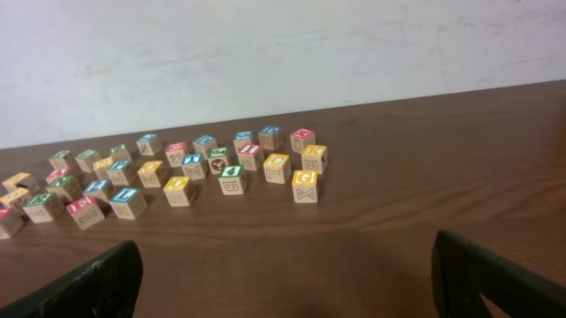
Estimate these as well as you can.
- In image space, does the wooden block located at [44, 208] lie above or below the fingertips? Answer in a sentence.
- The wooden block located at [44, 208] appears above the fingertips in the frame.
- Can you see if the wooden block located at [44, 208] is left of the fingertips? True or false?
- True.
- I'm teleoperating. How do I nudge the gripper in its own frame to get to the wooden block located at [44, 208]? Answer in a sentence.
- The fingertips will meet the wooden block located at [44, 208] after a gripper-frame move of 33.1 cm left, 15.9 cm down and 25.7 cm forward.
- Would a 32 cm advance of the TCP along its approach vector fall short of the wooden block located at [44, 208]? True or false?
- False.
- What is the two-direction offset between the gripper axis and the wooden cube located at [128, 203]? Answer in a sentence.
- Aligning the claw with the wooden cube located at [128, 203] in the gripper's frame takes 19.9 cm left and 13.8 cm down.
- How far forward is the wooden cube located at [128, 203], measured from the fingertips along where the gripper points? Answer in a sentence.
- To be level with the wooden cube located at [128, 203], the gripper must still advance 24.0 cm.
